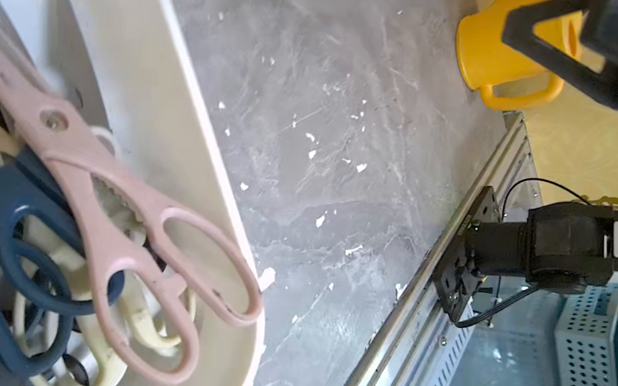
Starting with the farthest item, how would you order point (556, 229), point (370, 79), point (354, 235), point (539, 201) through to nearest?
point (539, 201), point (556, 229), point (370, 79), point (354, 235)

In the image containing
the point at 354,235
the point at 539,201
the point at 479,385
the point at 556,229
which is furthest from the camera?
the point at 539,201

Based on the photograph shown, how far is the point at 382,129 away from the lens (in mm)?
444

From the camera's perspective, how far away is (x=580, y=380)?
2.627 ft

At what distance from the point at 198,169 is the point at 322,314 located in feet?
0.619

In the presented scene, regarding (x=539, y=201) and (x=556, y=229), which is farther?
(x=539, y=201)

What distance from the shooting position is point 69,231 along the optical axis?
6.62 inches

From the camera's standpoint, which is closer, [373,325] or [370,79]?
[373,325]

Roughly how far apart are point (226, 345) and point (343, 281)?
0.173 m

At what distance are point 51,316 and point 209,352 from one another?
3.26 inches

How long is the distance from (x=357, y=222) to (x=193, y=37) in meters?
0.212

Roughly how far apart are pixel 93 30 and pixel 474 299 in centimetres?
50.5

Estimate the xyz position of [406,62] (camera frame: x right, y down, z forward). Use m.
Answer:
(0.105, -0.135, 0.490)

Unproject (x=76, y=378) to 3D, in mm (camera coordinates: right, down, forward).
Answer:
(-114, 85, 190)

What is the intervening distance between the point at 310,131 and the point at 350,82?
0.258 feet

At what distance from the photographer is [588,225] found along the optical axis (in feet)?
1.512

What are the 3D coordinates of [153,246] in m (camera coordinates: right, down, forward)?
(-0.072, 0.023, 0.184)

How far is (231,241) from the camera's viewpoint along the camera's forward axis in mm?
211

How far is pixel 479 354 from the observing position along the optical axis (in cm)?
57.3

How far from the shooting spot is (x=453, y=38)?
0.588 meters

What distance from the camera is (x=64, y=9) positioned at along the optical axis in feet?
0.703

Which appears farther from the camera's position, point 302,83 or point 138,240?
point 302,83

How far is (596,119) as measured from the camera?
725 mm
